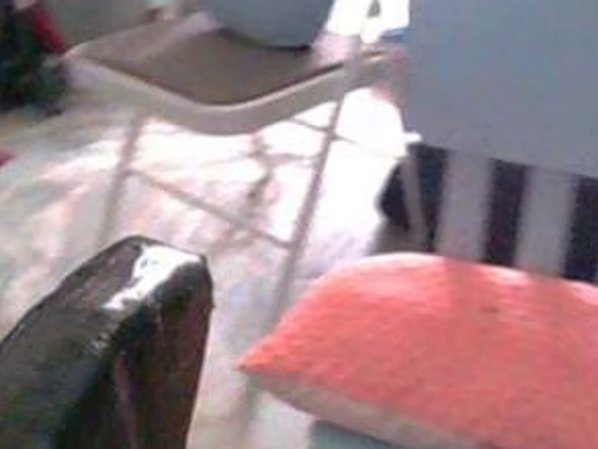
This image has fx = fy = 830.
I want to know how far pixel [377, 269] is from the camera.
86.6 cm.

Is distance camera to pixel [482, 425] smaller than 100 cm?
Yes.

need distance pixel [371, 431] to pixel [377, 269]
19.5 cm.

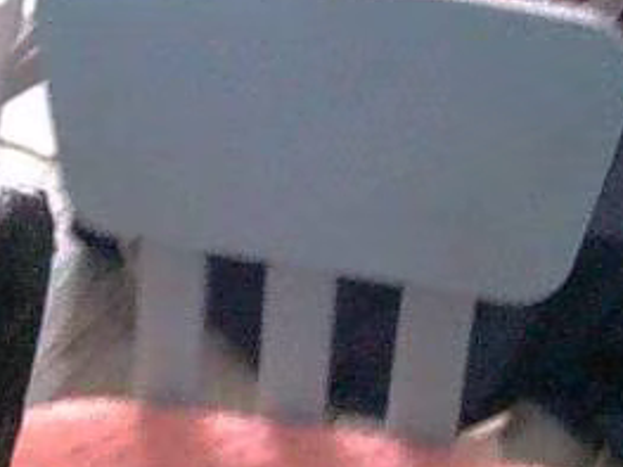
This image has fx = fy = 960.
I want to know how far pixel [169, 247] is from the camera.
64.3 cm.

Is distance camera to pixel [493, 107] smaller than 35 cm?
No.

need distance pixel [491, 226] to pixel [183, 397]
25.1 cm.

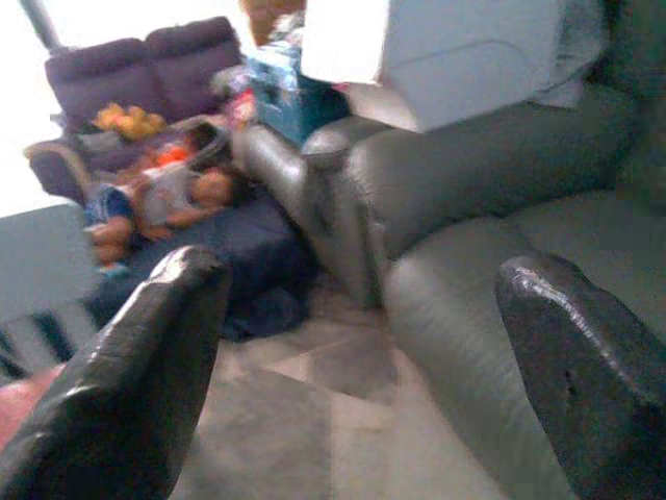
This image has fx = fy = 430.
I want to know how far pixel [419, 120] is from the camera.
79.6 cm.

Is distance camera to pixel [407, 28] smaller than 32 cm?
No.

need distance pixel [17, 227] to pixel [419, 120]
74.0 cm.

